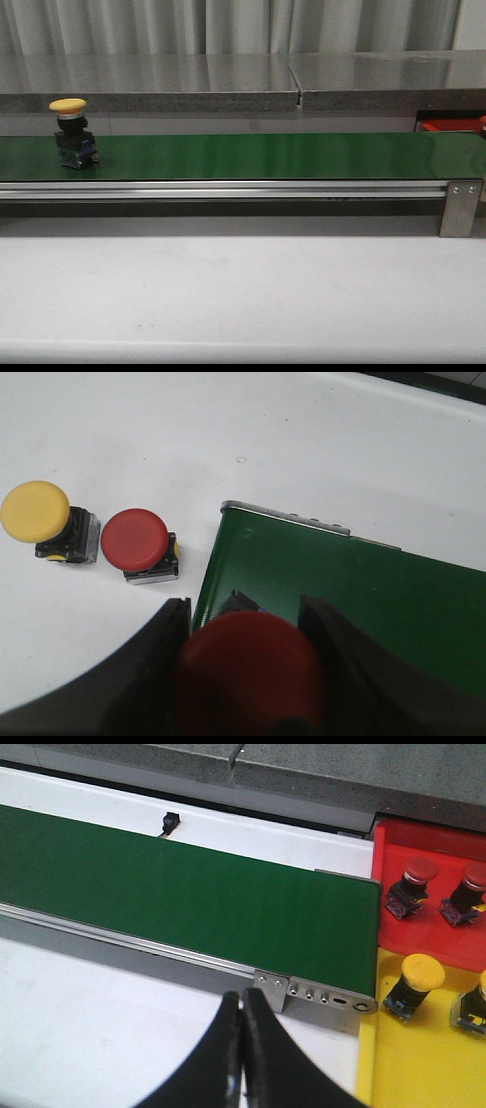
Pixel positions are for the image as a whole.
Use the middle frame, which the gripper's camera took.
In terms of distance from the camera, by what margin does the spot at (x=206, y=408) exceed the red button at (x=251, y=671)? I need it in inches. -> 9.4 in
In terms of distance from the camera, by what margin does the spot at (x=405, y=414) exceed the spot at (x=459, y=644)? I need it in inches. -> 4.8 in
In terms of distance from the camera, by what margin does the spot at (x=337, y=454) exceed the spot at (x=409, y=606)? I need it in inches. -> 4.1 in
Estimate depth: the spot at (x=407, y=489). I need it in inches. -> 12.5 in
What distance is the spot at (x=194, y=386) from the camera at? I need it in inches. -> 13.3 in
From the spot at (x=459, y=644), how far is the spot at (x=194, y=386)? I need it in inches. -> 11.3 in
